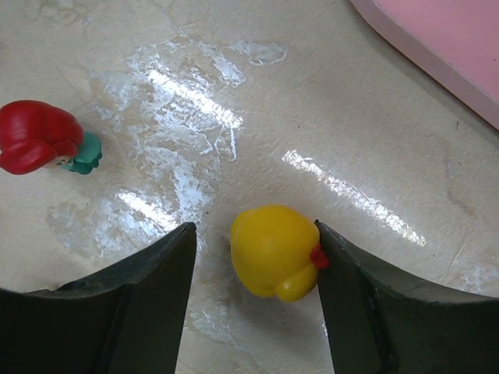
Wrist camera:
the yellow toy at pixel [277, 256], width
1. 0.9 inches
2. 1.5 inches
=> 2. 1.5 inches
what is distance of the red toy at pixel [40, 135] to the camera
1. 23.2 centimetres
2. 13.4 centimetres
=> 2. 13.4 centimetres
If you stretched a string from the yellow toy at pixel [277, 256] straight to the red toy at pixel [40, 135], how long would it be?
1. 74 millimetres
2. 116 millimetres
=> 2. 116 millimetres
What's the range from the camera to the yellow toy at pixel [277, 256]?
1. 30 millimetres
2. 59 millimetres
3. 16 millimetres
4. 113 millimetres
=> 4. 113 millimetres
